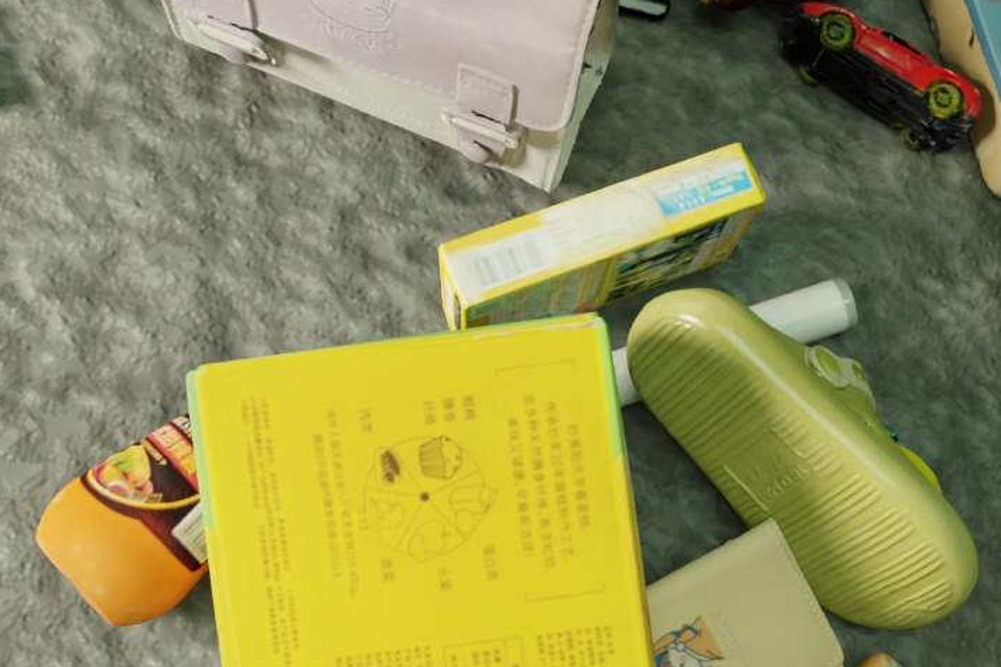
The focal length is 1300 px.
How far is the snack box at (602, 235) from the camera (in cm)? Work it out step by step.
Edges: (441, 303), (764, 192)
Real size ≈ 15.2 cm
Apparent size = sqrt((764 - 441)^2 + (303 - 192)^2) = 342 px
Distance from the camera = focal length * real size / apparent size = 1300 * 15.2 / 342 = 57.8 cm
